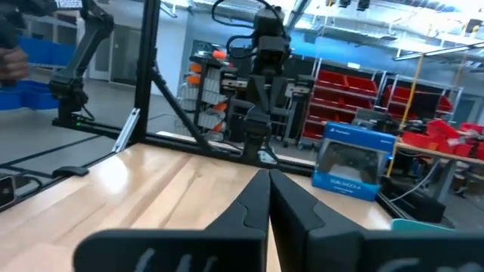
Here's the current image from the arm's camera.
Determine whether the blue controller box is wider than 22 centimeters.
No

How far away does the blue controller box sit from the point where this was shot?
64.1 centimeters

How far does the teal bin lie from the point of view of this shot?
39.5 centimeters

